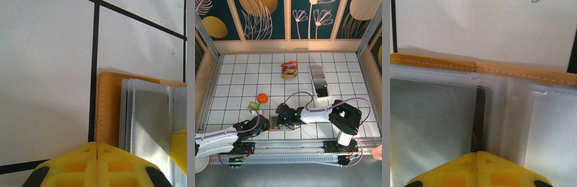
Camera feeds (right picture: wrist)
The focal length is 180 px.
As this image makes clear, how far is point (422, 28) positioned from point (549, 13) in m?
0.065

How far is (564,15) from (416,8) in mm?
74

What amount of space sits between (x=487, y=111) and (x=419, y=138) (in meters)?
0.042

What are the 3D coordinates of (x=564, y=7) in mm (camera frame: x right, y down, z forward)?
(30, -32, 68)

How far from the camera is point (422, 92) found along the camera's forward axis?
88 mm

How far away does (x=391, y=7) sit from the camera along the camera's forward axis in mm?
104

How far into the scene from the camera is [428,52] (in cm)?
9.9

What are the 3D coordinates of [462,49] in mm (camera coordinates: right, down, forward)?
(-10, -22, 90)

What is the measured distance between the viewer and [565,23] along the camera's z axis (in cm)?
6.9

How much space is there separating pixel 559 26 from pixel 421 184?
3.03 inches

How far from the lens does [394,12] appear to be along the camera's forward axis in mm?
104

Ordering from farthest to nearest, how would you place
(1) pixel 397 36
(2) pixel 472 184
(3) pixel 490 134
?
1. (1) pixel 397 36
2. (3) pixel 490 134
3. (2) pixel 472 184

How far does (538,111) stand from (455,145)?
0.045 m

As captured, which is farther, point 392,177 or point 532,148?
point 392,177

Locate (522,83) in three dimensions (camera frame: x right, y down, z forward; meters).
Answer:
(0.016, -0.004, 0.074)

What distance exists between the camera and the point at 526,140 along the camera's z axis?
7.8 cm

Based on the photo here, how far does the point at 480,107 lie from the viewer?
8.4 centimetres

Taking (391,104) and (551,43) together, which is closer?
(551,43)

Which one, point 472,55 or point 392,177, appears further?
point 392,177

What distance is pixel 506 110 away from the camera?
3.18 inches

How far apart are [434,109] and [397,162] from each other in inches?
1.82

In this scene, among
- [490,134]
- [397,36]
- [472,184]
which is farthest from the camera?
[397,36]

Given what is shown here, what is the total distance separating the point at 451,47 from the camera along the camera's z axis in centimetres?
9.2
